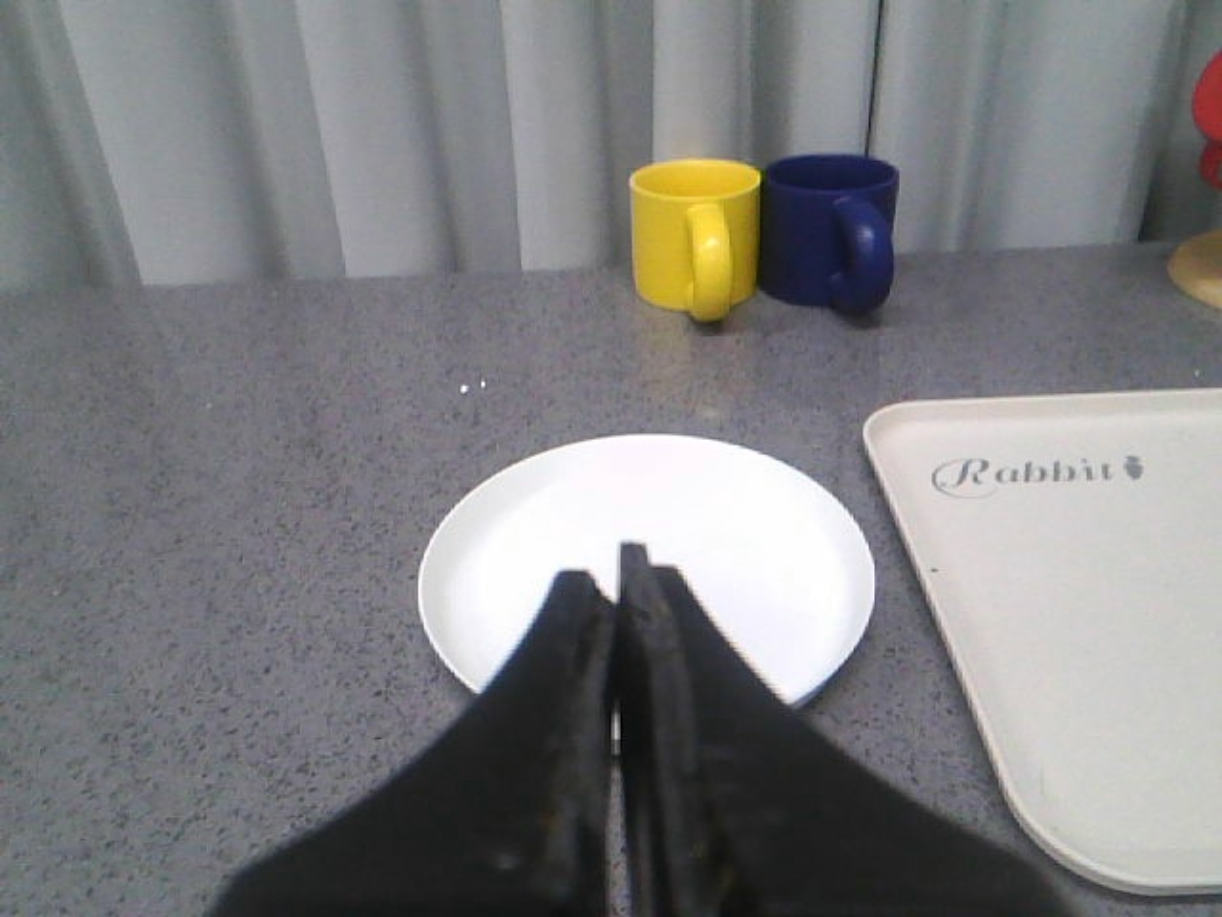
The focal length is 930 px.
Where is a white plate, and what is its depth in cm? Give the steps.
Location: (770, 553)
Endpoints: (425, 556), (874, 575)
Size in the image = √((874 − 425)² + (575 − 556)²) = 449 px
Physical size ≈ 18.7 cm
Distance = focal length × physical size ÷ size in the image = 930 × 18.7 ÷ 449 = 38.7 cm
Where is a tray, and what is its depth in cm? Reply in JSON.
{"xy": [1058, 516], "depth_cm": 42.2}
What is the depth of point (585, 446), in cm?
47.0
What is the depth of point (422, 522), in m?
0.45
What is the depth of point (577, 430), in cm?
51.8
